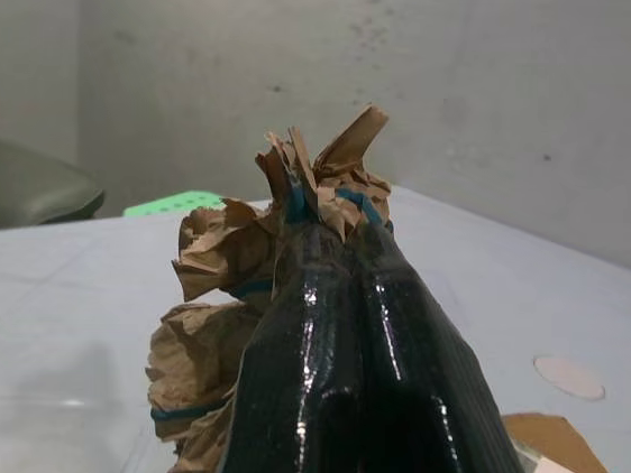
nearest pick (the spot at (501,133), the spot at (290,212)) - the spot at (290,212)
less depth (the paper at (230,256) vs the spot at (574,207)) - the paper at (230,256)
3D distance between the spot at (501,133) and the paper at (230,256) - 836 mm
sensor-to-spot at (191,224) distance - 125 mm
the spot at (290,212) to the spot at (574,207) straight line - 889 mm
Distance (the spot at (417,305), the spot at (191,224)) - 77 mm
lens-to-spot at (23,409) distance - 235 mm
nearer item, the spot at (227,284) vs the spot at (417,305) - the spot at (417,305)
